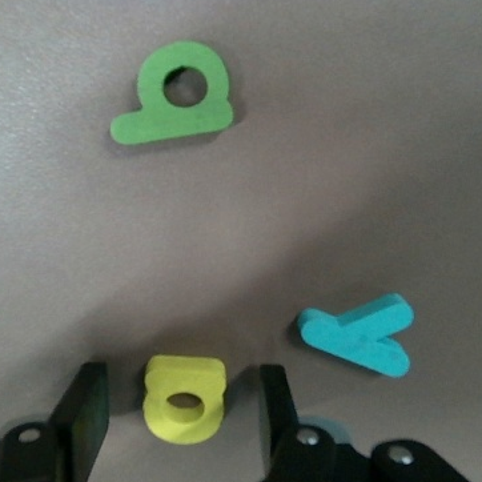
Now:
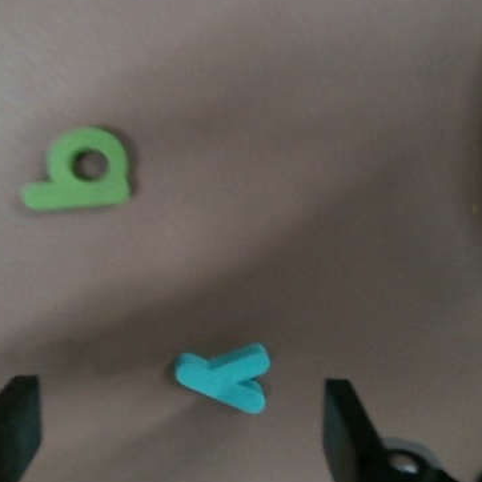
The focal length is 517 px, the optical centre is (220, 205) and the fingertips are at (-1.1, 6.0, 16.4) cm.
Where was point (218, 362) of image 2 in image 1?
[350, 318]
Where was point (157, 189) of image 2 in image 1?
[266, 112]
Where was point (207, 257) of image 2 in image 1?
[328, 192]
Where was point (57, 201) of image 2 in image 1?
[151, 134]
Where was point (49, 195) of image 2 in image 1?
[142, 126]
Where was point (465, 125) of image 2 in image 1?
out of view
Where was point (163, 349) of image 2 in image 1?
[283, 305]
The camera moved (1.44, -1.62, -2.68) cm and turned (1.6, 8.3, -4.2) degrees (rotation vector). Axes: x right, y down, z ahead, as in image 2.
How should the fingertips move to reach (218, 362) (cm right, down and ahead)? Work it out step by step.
In image 1: (350, 318)
Lens distortion: small
Corrected for the turn = (350, 318) rotated by (-1.6, -8.3, 4.2) degrees = (264, 337)
Parallax in x = 264 - 218 = 46 px
Pixels from centre = 264 - 220 = 44 px
Depth = (focal length * move right - pixels from centre * move ahead) / parallax = (517 * 1.44 - 44 * (-2.68)) / 46 = (744.48 - (-117.92)) / 46 = 862.4 / 46 = 18.7 cm
Right of the camera = (x - centre x) * depth / focal length = (218 - 220) * 18.7 / 517 = -0.1 cm
Down from the camera = (y - centre y) * depth / focal length = (362 - 205) * 18.7 / 517 = 5.7 cm
Offset = (right, down, depth) - fingertips = (-0.1, 5.7, 18.7) - (-1.1, 6.0, 16.4) = (1.0, -0.3, 2.3) cm
Between the fingers? no
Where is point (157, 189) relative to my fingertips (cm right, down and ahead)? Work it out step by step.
In image 1: (266, 112)
Lens distortion: small
Corrected for the turn = (266, 112) rotated by (-1.6, -8.3, 4.2) degrees = (197, 128)
Parallax in y = 128 - 189 = -61 px
Pixels from centre = 128 - 205 = -77 px
Depth = (focal length * move down - pixels from centre * move ahead) / parallax = (517 * (-1.62) - (-77) * (-2.68)) / (-61) = (-837.54 - 206.36) / (-61) = -1043.9 / (-61) = 17.1 cm
Right of the camera = (x - centre x) * depth / focal length = (157 - 220) * 17.1 / 517 = -2.1 cm
Down from the camera = (y - centre y) * depth / focal length = (189 - 205) * 17.1 / 517 = -0.5 cm
Offset = (right, down, depth) - fingertips = (-2.1, -0.5, 17.1) - (-1.1, 6.0, 16.4) = (-1.0, -6.5, 0.7) cm
Between the fingers? no
